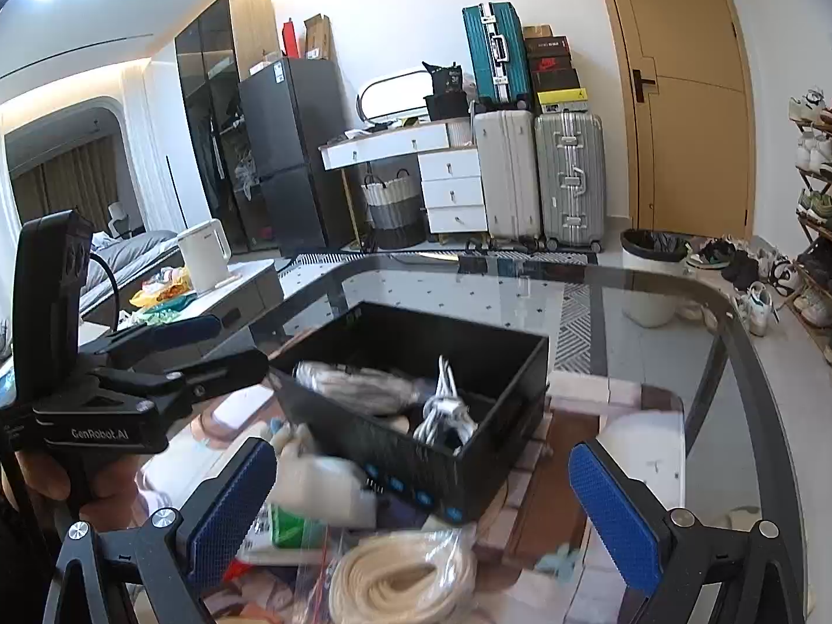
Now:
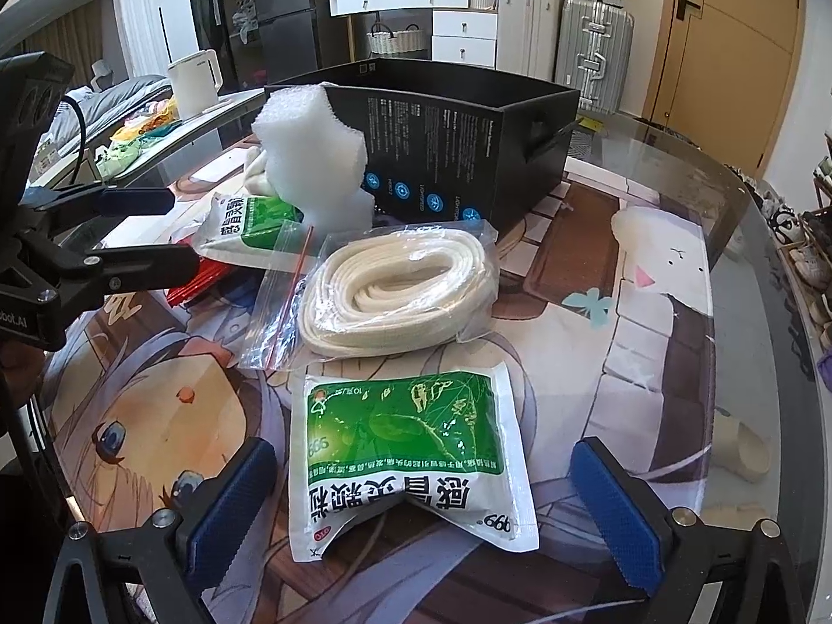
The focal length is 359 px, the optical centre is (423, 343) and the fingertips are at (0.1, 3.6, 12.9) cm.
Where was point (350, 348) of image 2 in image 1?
out of view
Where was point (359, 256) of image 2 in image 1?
[367, 559]
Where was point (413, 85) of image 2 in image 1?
[398, 343]
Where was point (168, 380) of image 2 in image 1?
out of view
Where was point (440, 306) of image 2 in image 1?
[431, 607]
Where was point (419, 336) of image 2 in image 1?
out of view
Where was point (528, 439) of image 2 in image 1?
out of view
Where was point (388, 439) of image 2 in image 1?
out of view
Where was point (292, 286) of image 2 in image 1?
[321, 572]
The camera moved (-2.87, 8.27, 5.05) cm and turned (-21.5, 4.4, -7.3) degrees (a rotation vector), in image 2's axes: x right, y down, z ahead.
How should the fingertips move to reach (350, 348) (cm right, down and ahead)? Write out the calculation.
Match in image 1: out of view, so can't triangulate
Depth ≈ 13.1 cm
Right of the camera = (x - centre x) · depth / focal length = (350 - 423) · 13.1 / 359 = -2.7 cm
Down from the camera = (y - centre y) · depth / focal length = (348 - 343) · 13.1 / 359 = 0.2 cm
Offset = (right, down, depth) - fingertips = (-2.7, 0.2, 13.1) - (0.1, 3.6, 12.9) = (-2.8, -3.4, 0.2) cm
If I closed now, would that point be between the fingertips? no
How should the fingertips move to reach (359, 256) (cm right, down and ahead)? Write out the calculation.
Match in image 1: (367, 559)
Lens distortion: too large to triangulate
Depth ≈ 15.0 cm
Right of the camera = (x - centre x) · depth / focal length = (359 - 423) · 15.0 / 359 = -2.7 cm
Down from the camera = (y - centre y) · depth / focal length = (256 - 343) · 15.0 / 359 = -3.6 cm
Offset = (right, down, depth) - fingertips = (-2.7, -3.6, 15.0) - (0.1, 3.6, 12.9) = (-2.8, -7.2, 2.1) cm
If I closed now, would that point be between the fingertips? no
